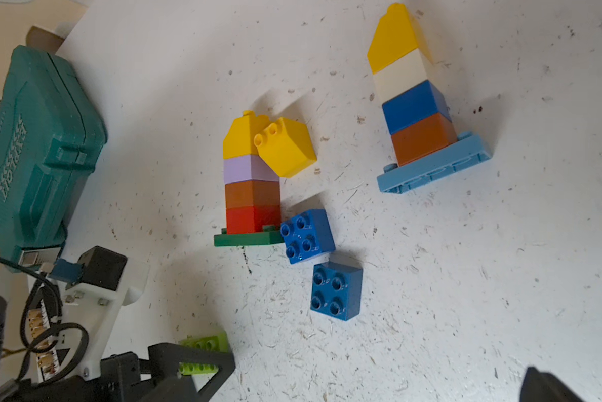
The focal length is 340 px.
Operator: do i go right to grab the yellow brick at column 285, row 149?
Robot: No
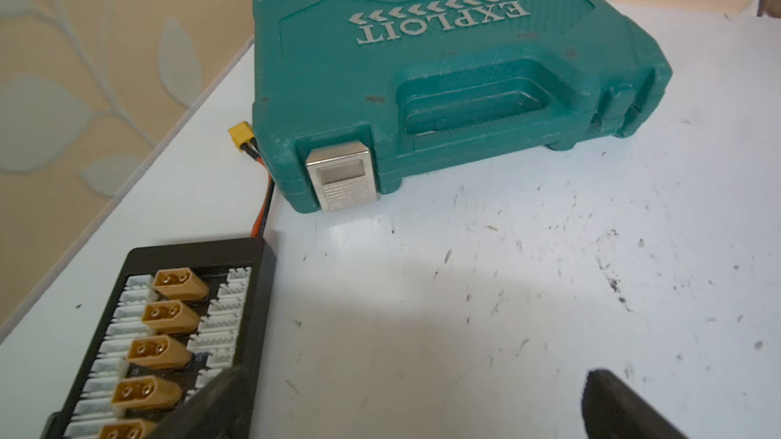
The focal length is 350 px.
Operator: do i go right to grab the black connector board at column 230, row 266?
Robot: No
